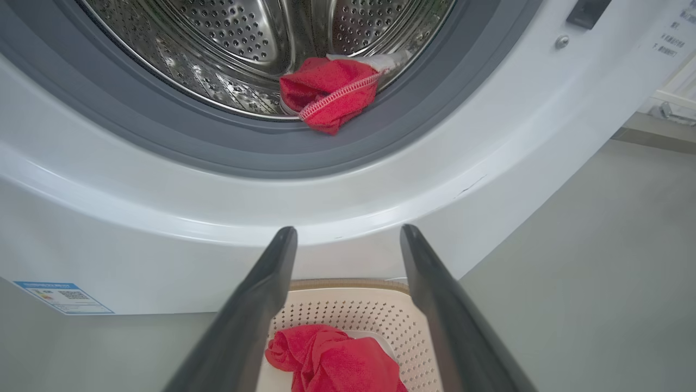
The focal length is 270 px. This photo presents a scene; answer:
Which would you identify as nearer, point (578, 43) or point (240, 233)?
point (578, 43)

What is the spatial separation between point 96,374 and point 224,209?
0.350 m

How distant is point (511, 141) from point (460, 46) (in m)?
0.103

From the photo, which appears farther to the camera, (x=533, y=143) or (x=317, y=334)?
(x=317, y=334)

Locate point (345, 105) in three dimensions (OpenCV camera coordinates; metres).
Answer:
(-0.004, -0.095, 0.234)

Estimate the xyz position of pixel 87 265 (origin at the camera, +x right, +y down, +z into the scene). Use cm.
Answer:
(-29.7, 6.0, 28.6)

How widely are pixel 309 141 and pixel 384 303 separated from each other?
0.914 feet

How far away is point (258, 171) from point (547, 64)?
25.6 centimetres

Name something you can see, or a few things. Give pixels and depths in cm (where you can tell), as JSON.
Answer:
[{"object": "drum", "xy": [244, 32]}, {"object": "grey gasket", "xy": [434, 109], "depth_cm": 22.2}]

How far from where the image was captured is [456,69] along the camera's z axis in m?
0.197

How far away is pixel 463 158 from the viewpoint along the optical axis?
26.1cm

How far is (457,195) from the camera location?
28.5 centimetres

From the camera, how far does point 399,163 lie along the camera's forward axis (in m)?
0.265

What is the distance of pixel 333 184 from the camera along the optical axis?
10.80 inches

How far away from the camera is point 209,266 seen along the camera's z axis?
0.317 m

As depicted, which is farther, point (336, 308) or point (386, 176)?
point (336, 308)

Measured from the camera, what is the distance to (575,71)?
194 millimetres

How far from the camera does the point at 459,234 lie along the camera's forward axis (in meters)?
0.348
